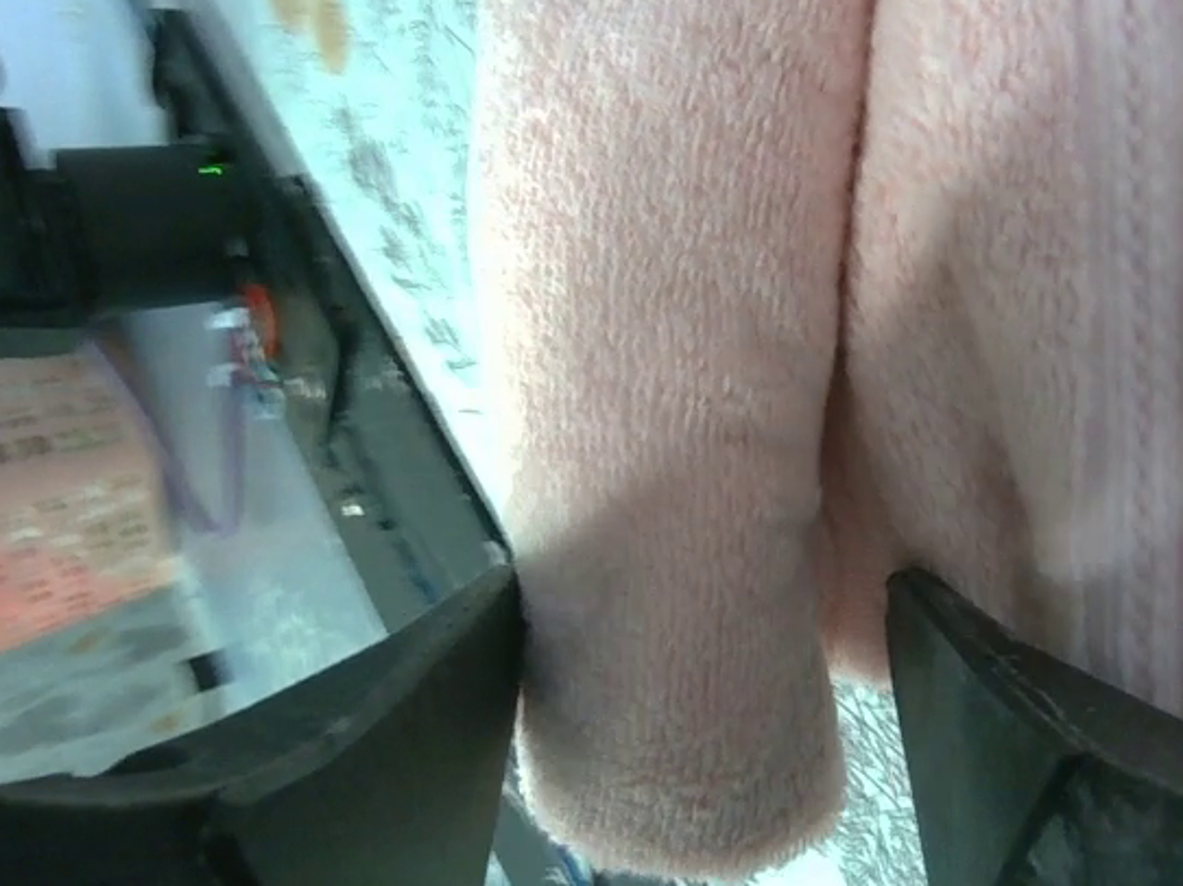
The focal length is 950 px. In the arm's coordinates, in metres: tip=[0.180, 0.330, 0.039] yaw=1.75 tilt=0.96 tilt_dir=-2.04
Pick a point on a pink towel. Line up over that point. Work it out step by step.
Pink towel: pixel (1053, 262)
Where the gripper would land: (705, 579)
Error right in the image ≈ 0.042 m
Error up in the image ≈ 0.052 m
Image right, in the arm's axes = (cos(yaw), sin(yaw)) = (cos(1.75), sin(1.75)) = (-0.178, 0.984)
Image up, in the arm's axes = (-sin(yaw), cos(yaw)) = (-0.984, -0.178)
Move = error right × image right + error up × image up = 0.042 × (-0.178, 0.984) + 0.052 × (-0.984, -0.178) = (-0.059, 0.032) m
Goal = tip + move = (0.180, 0.330) + (-0.059, 0.032) = (0.121, 0.362) m
Length of the move = √((-0.059)² + 0.032²) = 0.067 m
Lined up before the move (within 0.02 m)? 0.067 ≥ 0.02, so no
